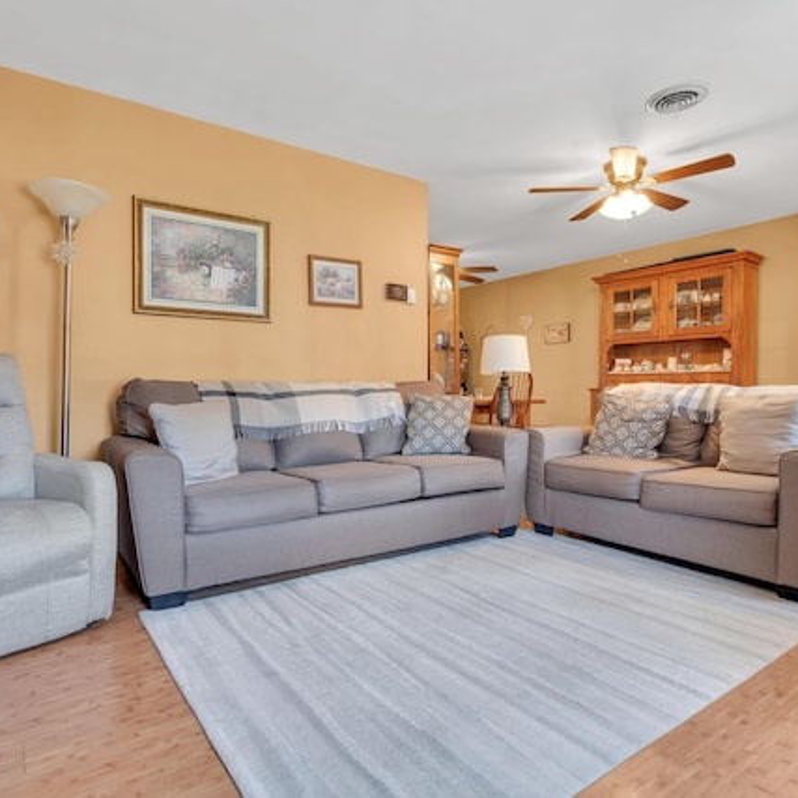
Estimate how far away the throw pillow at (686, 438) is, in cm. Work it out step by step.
Opposite edges: (687, 418), (678, 459)
True size ≈ 24.1 cm
Apparent size = sqrt((687 - 678)^2 + (459 - 418)^2) = 42 px
Focal length ≈ 580 px
Depth = focal length * true size / apparent size = 580 * 24.1 / 42 = 332.8 cm
